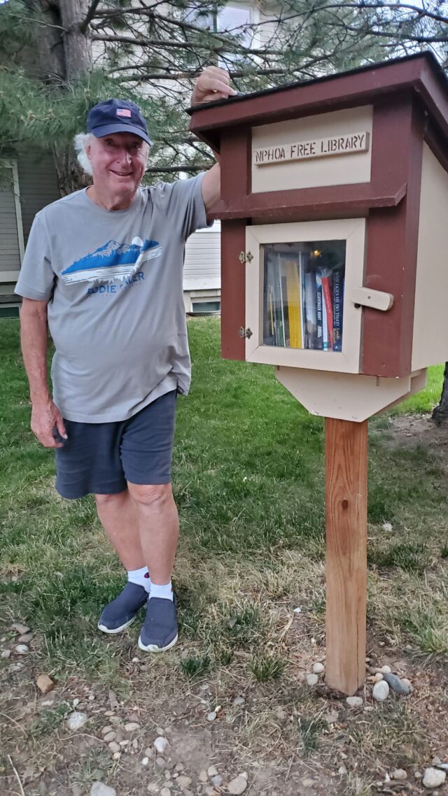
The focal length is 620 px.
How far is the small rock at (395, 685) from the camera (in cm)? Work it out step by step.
Edges: (383, 677), (411, 691)
True size ≈ 9.9 cm
Size in pixels = √((411 - 383)² + (691 - 677)²) = 31 px
Depth = focal length × true size / size in pixels = 620 × 9.9 / 31 = 198.0 cm
